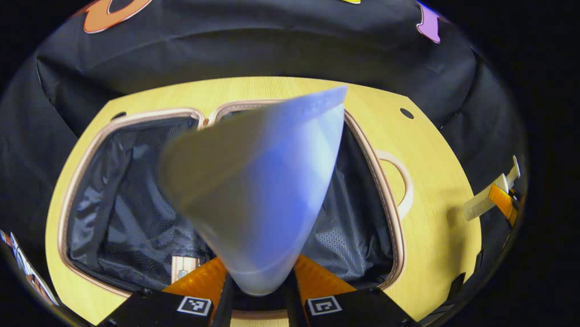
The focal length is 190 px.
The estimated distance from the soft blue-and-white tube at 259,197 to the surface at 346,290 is 8 centimeters.
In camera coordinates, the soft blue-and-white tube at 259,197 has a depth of 9 centimeters.
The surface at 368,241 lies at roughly 19 centimeters from the camera.
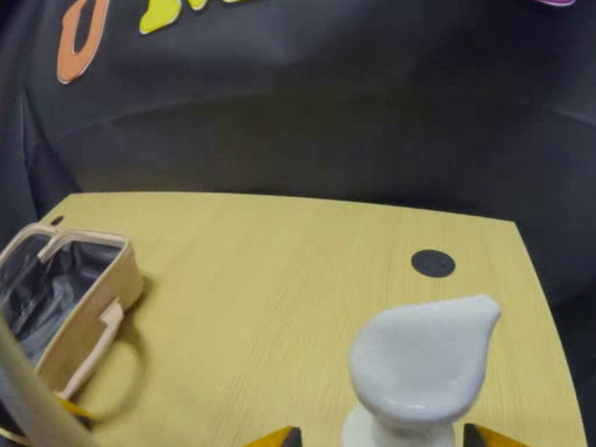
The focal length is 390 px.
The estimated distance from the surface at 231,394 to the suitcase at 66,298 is 30 centimeters.
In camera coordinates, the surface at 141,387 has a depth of 32 centimeters.
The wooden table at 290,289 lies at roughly 43 centimeters from the camera.
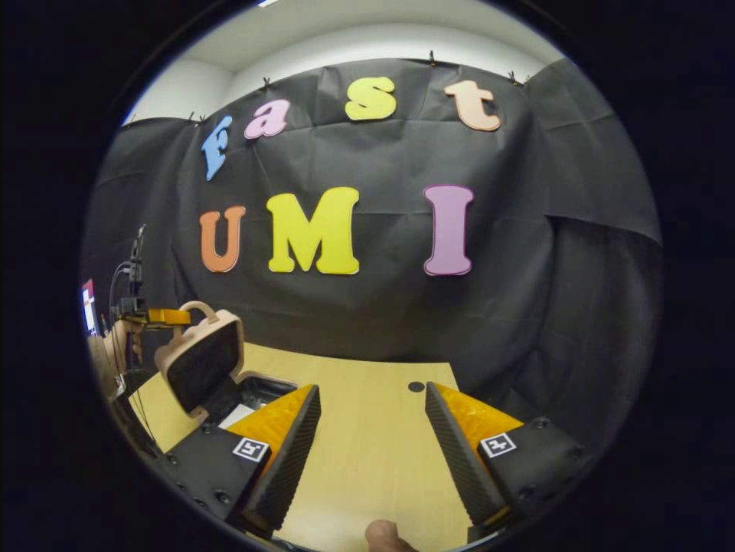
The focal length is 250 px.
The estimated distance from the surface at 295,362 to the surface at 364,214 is 64 centimeters.
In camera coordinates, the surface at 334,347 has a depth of 90 centimeters.
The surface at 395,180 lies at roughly 74 centimeters from the camera.
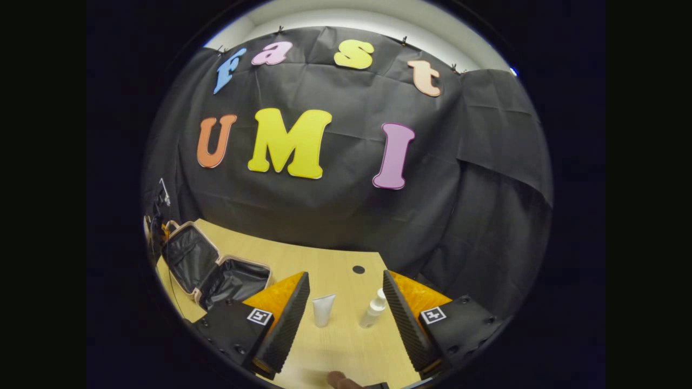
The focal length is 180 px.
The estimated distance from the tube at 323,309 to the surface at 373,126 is 75 centimeters.
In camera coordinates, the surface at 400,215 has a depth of 84 centimeters.
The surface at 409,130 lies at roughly 68 centimeters from the camera.
